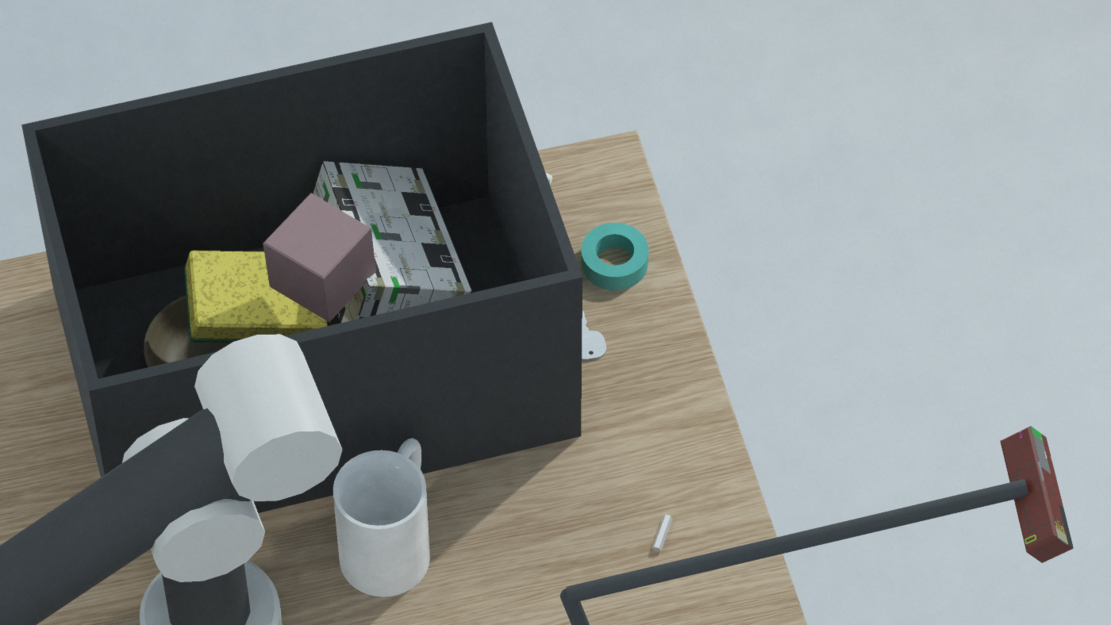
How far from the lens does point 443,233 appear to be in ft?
9.627

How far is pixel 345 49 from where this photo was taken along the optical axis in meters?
4.159

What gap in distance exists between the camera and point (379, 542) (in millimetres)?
2790

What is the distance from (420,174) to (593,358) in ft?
0.678

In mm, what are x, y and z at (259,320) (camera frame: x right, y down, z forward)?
(-234, 6, 2887)

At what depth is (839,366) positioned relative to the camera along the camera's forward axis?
12.818 feet

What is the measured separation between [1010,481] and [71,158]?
833mm

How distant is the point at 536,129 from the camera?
4.092 metres

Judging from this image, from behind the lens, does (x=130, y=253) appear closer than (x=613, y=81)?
Yes

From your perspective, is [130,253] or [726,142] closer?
[130,253]

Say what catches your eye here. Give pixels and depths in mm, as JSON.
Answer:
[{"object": "key", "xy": [592, 343], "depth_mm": 2990}]

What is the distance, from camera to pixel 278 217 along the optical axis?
3.020 metres

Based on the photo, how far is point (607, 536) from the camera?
2887mm

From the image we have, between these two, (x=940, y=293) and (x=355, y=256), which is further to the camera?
(x=940, y=293)

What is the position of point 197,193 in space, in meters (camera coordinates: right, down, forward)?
(-0.290, -0.096, 2.964)

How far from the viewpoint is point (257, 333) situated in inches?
113.95

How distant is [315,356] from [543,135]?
1.370m

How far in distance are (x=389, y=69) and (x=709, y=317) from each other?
3.610 ft
